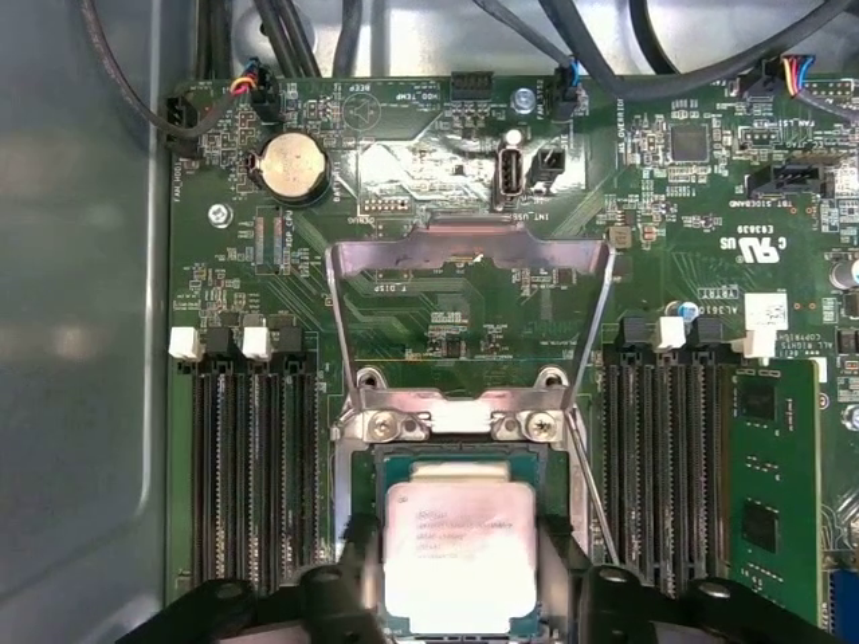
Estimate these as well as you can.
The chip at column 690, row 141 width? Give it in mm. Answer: 12 mm.
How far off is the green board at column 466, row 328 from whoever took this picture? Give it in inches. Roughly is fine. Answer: 6 in.
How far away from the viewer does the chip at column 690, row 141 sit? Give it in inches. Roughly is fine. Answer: 6 in.
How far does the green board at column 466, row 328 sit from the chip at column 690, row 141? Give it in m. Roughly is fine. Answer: 0.09 m.
